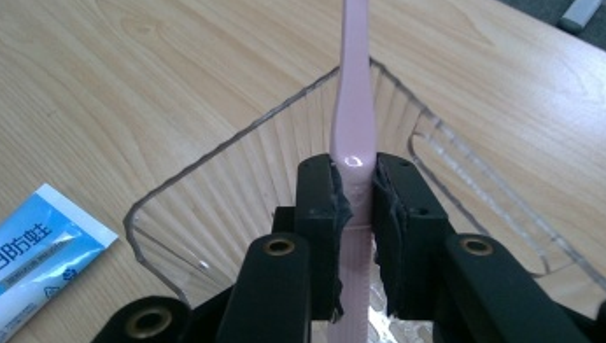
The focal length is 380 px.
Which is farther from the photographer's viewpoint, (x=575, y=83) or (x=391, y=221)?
(x=575, y=83)

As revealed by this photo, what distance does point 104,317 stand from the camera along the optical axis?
200mm

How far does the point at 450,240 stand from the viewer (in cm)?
7.2

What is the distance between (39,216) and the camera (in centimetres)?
21.5

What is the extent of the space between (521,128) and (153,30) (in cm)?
27.3

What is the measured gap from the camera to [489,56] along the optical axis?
0.867 feet

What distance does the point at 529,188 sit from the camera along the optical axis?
0.22m

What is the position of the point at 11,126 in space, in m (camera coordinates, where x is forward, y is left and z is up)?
(0.260, 0.194, 0.030)

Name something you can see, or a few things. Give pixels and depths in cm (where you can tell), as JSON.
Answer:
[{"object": "pink toothbrush", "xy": [352, 104], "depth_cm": 9.8}, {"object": "clear ribbed plastic cup", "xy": [247, 172]}]

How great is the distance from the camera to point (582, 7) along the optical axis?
3.454 ft

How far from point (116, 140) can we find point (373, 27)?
198mm

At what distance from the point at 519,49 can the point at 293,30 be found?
166 millimetres

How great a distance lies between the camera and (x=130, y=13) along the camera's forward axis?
0.30 meters

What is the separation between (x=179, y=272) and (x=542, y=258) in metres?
0.18

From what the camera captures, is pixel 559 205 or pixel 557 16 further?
pixel 557 16

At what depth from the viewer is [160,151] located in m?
0.24

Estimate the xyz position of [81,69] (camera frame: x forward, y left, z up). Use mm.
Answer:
(280, 160, 74)
